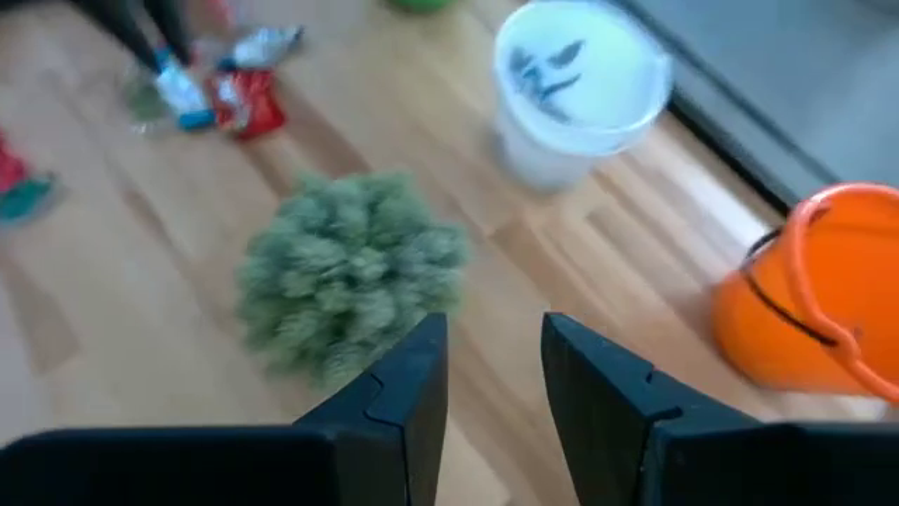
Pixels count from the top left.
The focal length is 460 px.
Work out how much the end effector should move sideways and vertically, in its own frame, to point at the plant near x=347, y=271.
In the gripper's frame, pointing the fingers straight at the plant near x=347, y=271 calls for a shift of 7.4 cm left and 4.6 cm down.
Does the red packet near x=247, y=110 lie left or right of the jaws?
The red packet near x=247, y=110? left.
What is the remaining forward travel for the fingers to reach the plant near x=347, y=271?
It's 14.3 cm.
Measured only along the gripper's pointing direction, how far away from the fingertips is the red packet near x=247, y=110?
Estimated 35.3 cm.
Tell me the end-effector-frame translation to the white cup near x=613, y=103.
Go 13.9 cm right, 3.6 cm up and 36.7 cm forward.
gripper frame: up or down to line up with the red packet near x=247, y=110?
Go up.
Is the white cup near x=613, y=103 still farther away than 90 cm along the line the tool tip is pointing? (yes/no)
no
